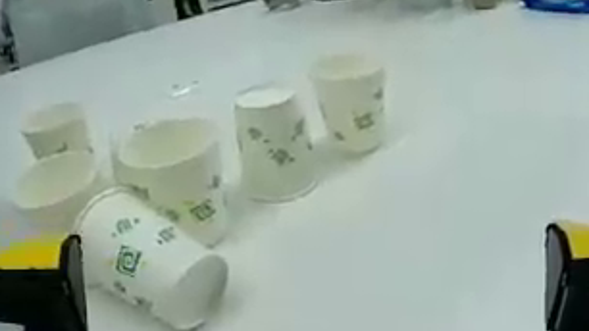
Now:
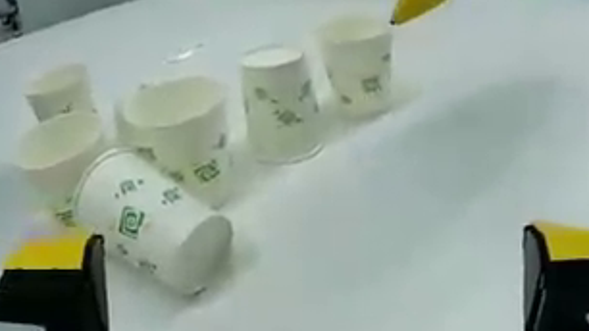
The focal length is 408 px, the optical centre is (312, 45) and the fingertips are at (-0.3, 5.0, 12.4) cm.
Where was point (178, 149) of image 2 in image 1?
[172, 189]
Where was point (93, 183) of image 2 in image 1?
[90, 222]
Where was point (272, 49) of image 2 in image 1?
[265, 88]
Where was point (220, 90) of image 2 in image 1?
[214, 131]
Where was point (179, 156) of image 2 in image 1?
[174, 196]
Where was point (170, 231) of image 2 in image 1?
[166, 270]
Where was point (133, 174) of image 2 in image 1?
[129, 213]
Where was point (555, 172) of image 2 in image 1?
[552, 197]
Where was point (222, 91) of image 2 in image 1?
[216, 132]
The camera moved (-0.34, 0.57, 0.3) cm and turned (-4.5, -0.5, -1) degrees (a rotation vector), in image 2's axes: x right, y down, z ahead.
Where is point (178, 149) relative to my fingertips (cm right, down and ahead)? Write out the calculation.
Same point in image 1: (172, 189)
Lens distortion: too large to triangulate
Depth by eye ≈ 24.9 cm
Right of the camera ≈ -8.7 cm
Down from the camera ≈ 6.8 cm
From the fingertips = (right, down, depth) - fingertips = (-8.7, 6.8, 24.9) - (-0.3, 5.0, 12.4) = (-8.4, 1.8, 12.5) cm
Between the fingers? no
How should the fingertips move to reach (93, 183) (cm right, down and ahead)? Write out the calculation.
Same point in image 1: (90, 222)
Lens distortion: too large to triangulate
Depth by eye ≈ 21.5 cm
Right of the camera ≈ -13.5 cm
Down from the camera ≈ 8.6 cm
From the fingertips = (right, down, depth) - fingertips = (-13.5, 8.6, 21.5) - (-0.3, 5.0, 12.4) = (-13.2, 3.6, 9.1) cm
Between the fingers? no
